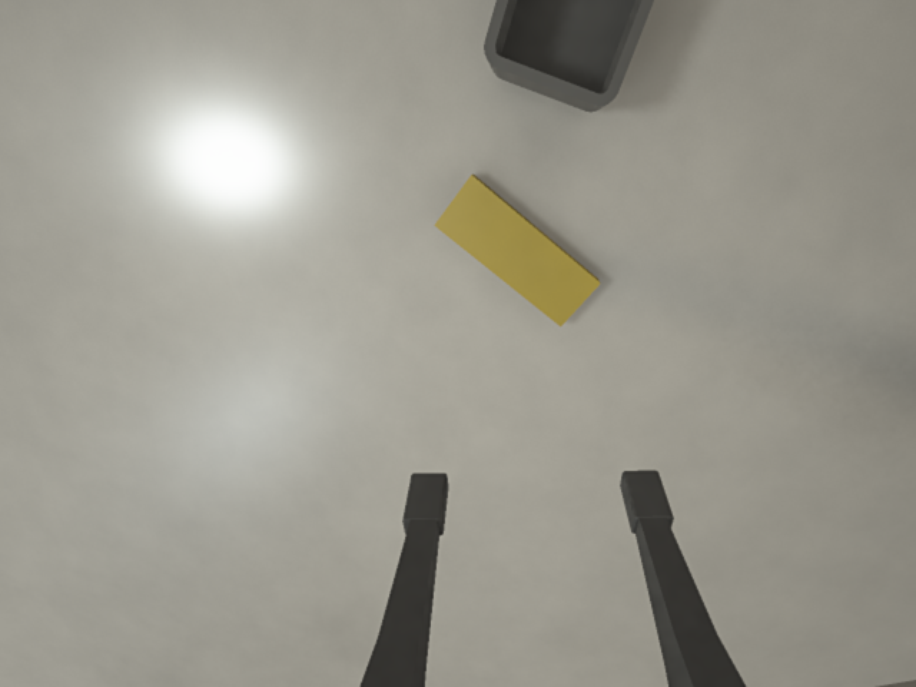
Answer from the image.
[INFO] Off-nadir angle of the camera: 23°
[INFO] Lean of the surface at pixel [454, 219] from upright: 90°
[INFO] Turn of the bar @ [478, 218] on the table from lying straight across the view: 37°
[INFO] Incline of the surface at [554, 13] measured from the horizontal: 0°
